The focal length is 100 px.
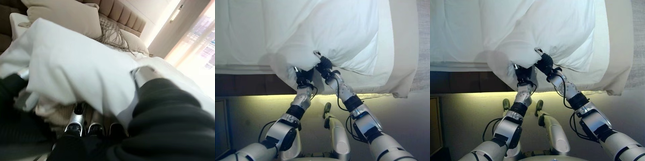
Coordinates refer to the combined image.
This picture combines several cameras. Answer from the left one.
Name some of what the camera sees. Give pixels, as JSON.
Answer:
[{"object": "padded headboard", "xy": [124, 17]}, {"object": "duvet", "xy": [74, 70]}]

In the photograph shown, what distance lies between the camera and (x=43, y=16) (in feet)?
2.165
